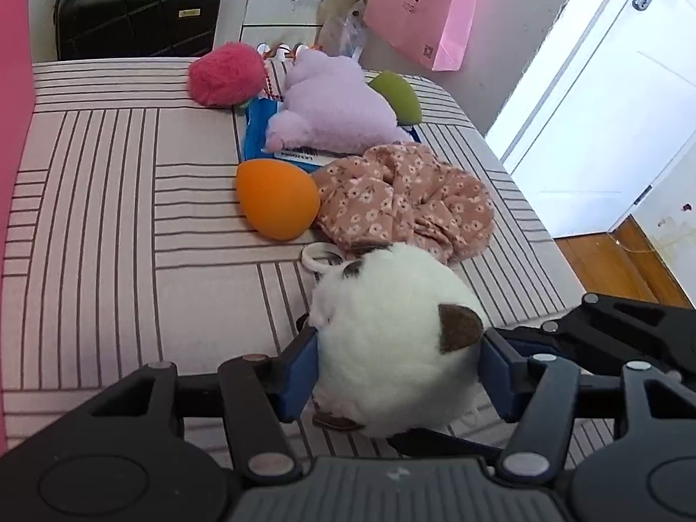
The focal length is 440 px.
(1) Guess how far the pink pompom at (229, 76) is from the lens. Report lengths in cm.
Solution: 26.5 centimeters
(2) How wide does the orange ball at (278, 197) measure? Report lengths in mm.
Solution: 44 millimeters
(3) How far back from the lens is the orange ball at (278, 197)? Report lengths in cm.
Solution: 21.7 centimeters
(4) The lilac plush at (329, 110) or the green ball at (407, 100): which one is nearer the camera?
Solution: the lilac plush
